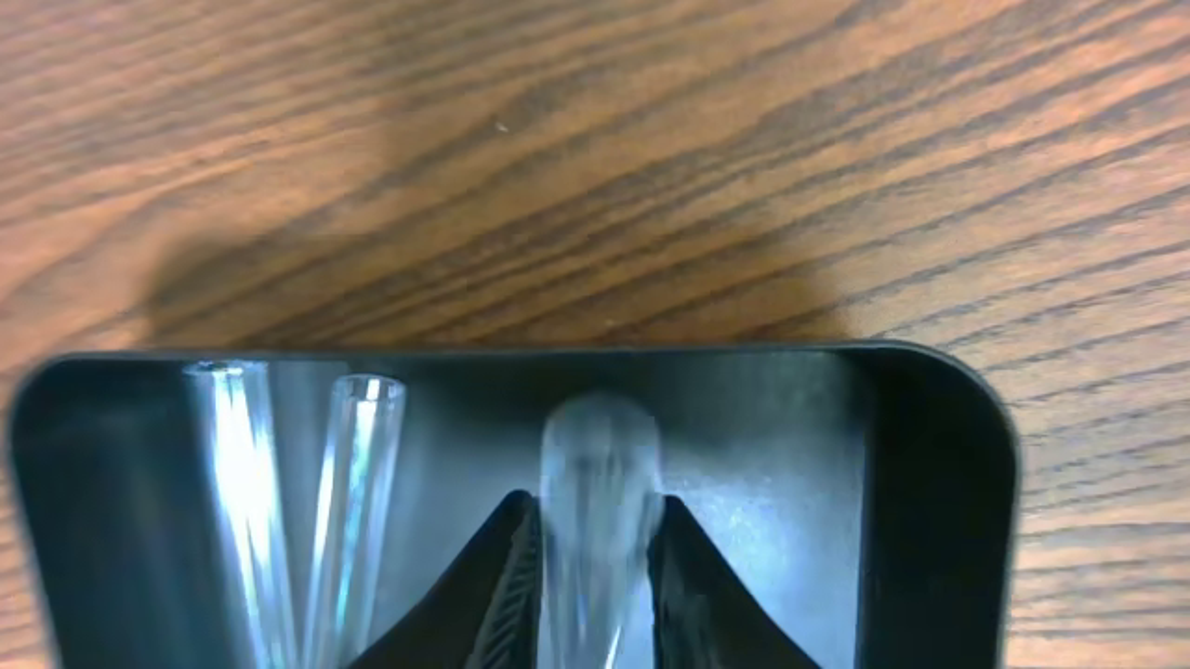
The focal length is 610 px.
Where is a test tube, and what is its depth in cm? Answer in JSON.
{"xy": [361, 448], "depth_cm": 15.8}
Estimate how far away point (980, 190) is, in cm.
13.0
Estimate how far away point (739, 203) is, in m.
0.14
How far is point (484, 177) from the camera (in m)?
0.14
